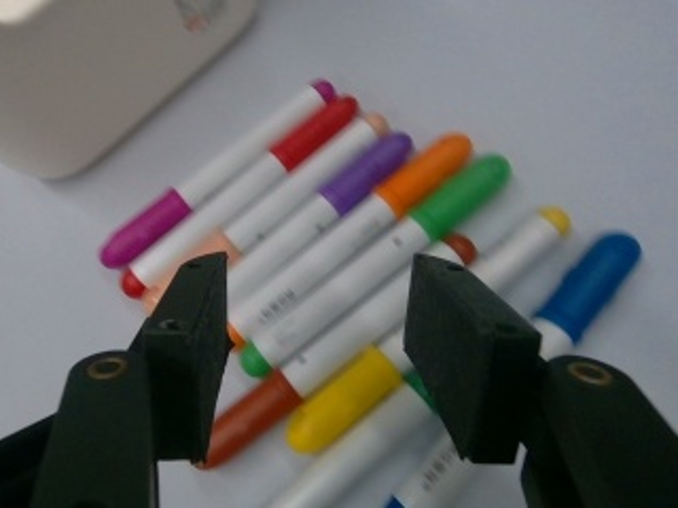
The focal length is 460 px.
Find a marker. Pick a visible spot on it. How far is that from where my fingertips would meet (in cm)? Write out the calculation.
Where the fingertips would meet: pixel (309, 281), depth ≈ 11.2 cm
Marker: pixel (134, 238), depth ≈ 20.9 cm
Forward = object depth − fingertip depth = 20.9 − 11.2 = 9.7 cm
Right of the fingertips ≈ -7.2 cm
Down from the fingertips ≈ -1.4 cm
Straight-line distance = √(forward² + right² + down²) = √(9.7² + (-7.2)² + (-1.4)²) = 12.2 cm
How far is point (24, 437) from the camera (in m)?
0.063
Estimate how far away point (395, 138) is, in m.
0.200
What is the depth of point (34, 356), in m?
0.214
